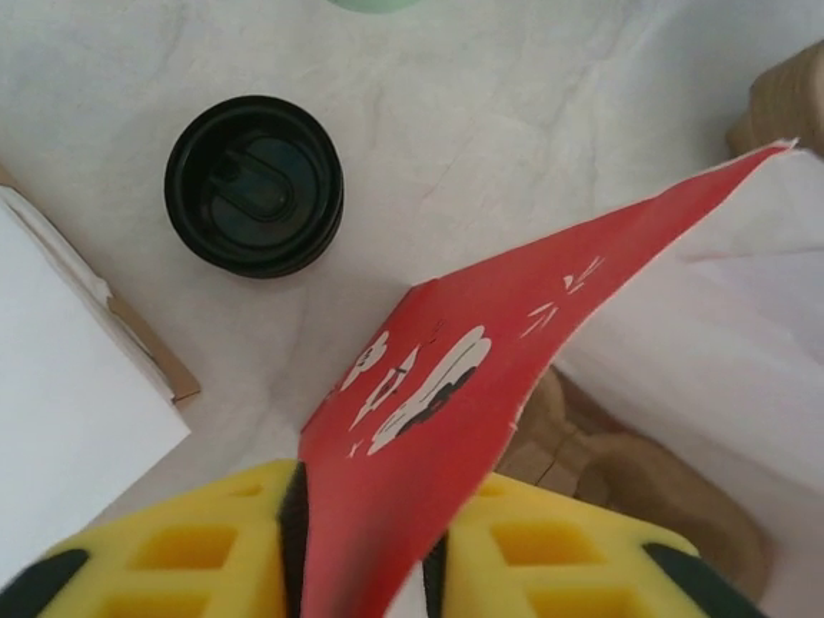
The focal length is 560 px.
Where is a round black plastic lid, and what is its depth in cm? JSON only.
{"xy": [253, 173], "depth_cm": 29.7}
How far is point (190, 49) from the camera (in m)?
0.344
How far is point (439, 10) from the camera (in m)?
0.361
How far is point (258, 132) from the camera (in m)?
0.297
